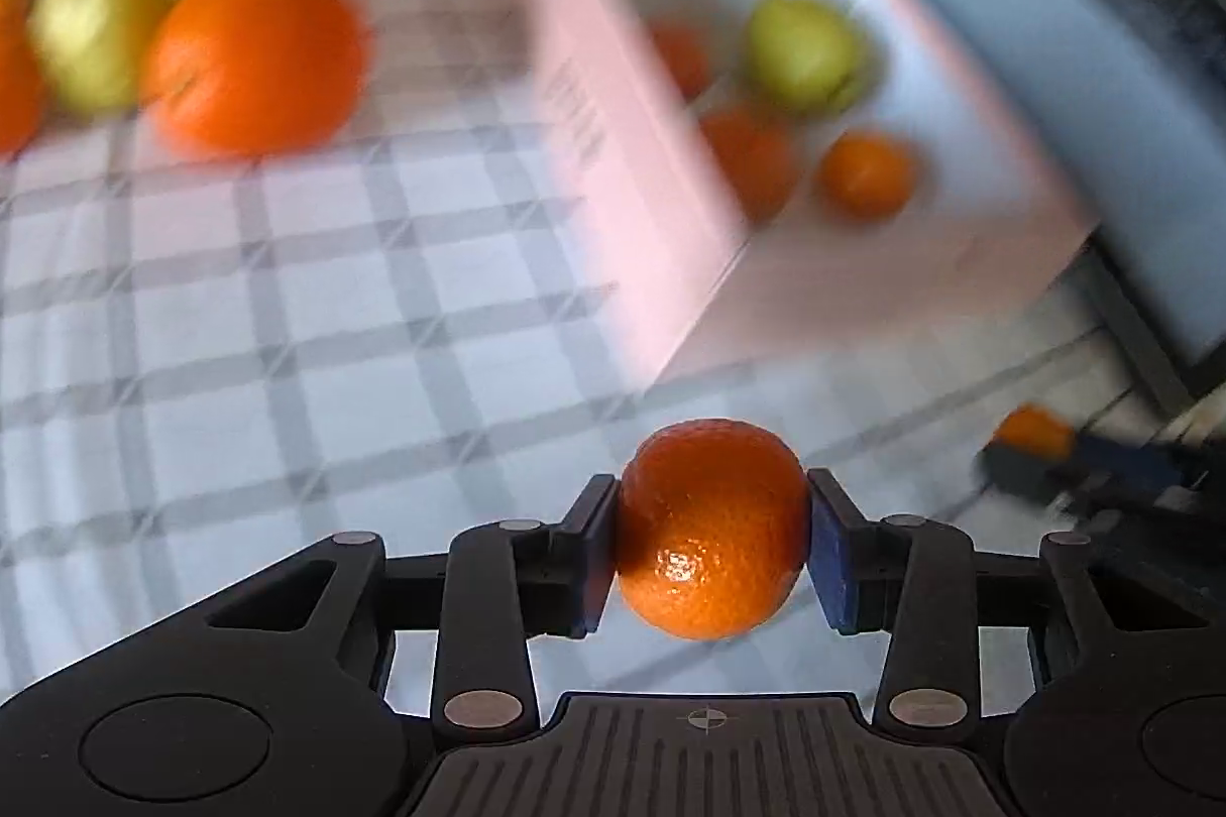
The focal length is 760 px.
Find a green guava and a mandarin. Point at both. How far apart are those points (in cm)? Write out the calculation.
Green guava: pixel (97, 31), depth ≈ 17.0 cm
Mandarin: pixel (713, 510), depth ≈ 12.7 cm
Offset across the image ≈ 23.0 cm
Depth offset = 17.0 - 12.7 = 4.3 cm
Distance = √(offset across the image² + depth offset²) = √(23.0² + 4.3²) = 23.4 cm
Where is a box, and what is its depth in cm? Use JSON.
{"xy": [623, 166], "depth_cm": 23.8}
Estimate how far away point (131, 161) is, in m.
0.20
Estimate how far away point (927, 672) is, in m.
0.07
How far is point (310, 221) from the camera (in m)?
0.22
